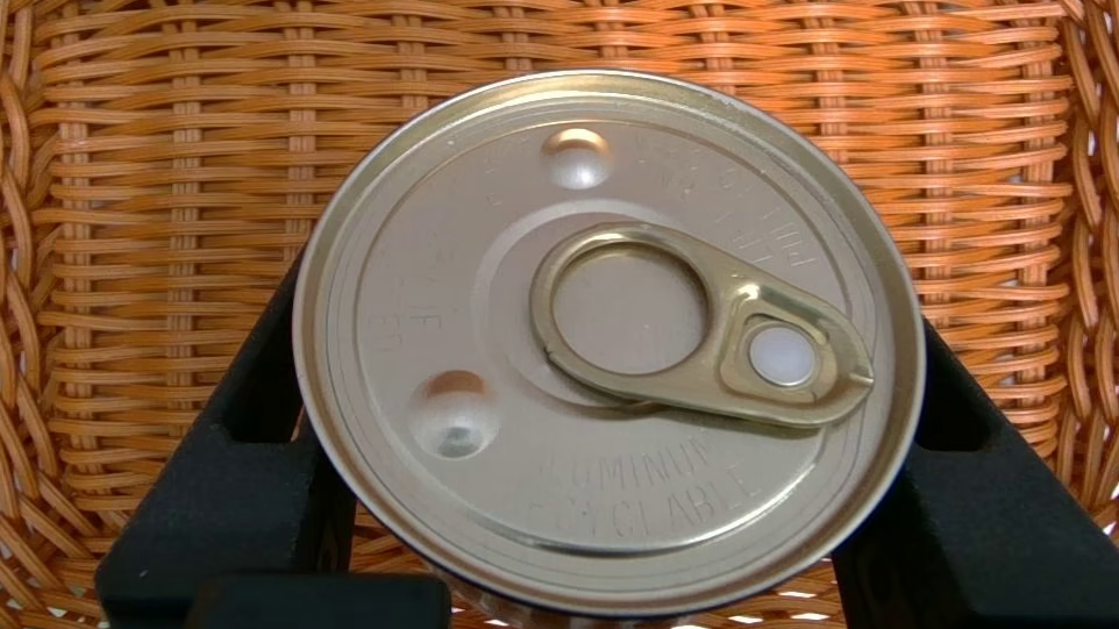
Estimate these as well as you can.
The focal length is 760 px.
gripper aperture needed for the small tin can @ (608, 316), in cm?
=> 6.5 cm
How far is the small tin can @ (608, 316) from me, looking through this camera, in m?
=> 0.083 m
